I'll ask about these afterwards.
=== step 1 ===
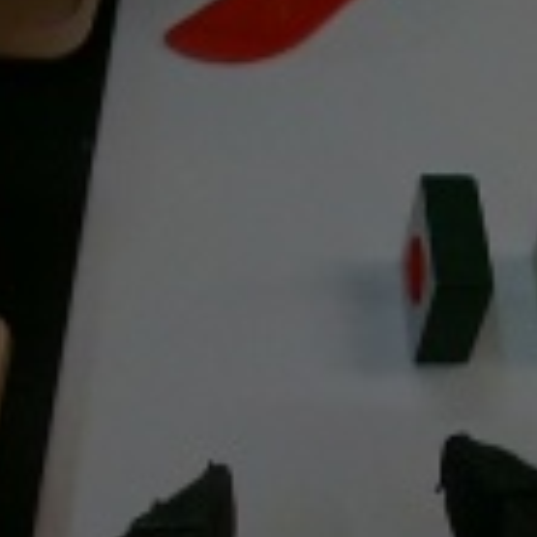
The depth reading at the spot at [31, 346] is 26.2 cm.
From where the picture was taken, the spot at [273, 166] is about 29.9 cm away.
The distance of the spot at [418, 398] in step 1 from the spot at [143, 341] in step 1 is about 9.6 cm.
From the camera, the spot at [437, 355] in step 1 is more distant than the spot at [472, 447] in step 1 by 12.0 cm.
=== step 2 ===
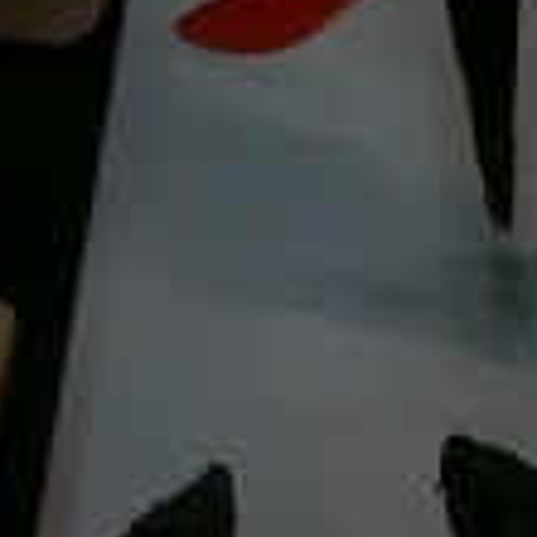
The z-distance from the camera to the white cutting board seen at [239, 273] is 27.3 cm.
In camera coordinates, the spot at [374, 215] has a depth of 28.6 cm.
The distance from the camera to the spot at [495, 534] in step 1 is 11.5 cm.
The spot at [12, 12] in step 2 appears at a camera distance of 32.0 cm.
